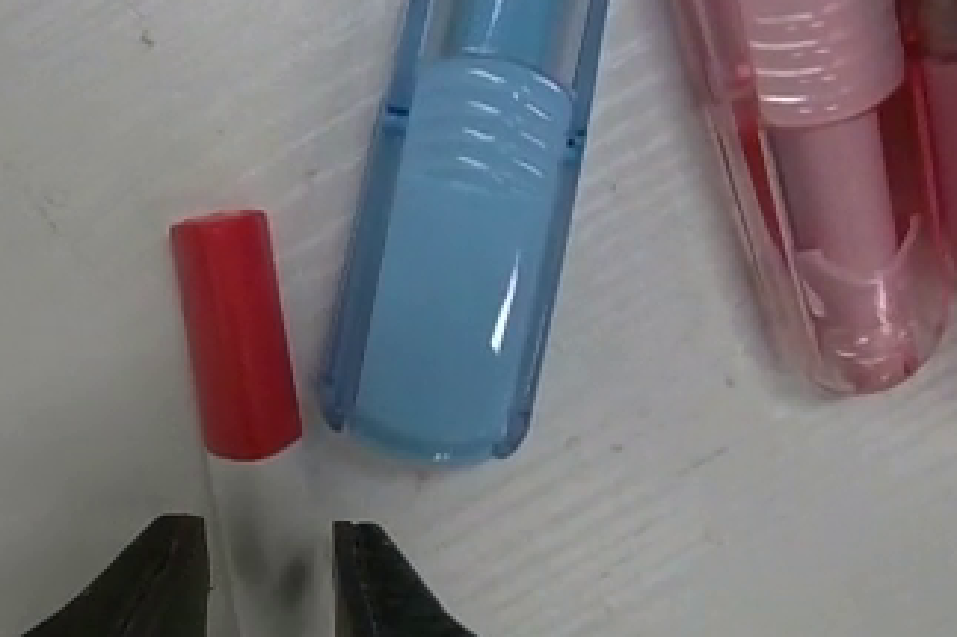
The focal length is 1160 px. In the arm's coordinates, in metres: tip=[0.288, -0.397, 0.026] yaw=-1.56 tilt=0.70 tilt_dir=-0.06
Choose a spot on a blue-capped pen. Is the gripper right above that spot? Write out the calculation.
Blue-capped pen: pixel (457, 250)
Going straight down, the gripper lands at: (263, 529)
Gap right in the picture: about 0.022 m
Gap up in the picture: about 0.038 m
Picture right, in the arm's axes = (cos(yaw), sin(yaw)) = (cos(-1.56), sin(-1.56)) = (0.011, -1.000)
Picture up, in the arm's axes = (-sin(yaw), cos(yaw)) = (1.000, 0.011)
Move = gap right * picture right + gap up * picture up = 0.022 * (0.011, -1.000) + 0.038 * (1.000, 0.011) = (0.038, -0.022) m
Target = tip + move = (0.288, -0.397) + (0.038, -0.022) = (0.326, -0.419) m
Length of the move = sqrt(0.038^2 + (-0.022)^2) = 0.044 m
Lined up (within 0.02 m)? 0.044 >= 0.02, so no
